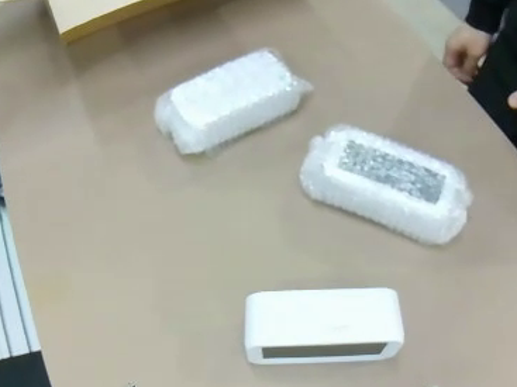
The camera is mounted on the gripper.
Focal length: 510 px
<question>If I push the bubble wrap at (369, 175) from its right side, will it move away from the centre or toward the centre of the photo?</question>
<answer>toward the centre</answer>
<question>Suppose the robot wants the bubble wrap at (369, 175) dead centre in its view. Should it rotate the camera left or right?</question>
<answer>right</answer>
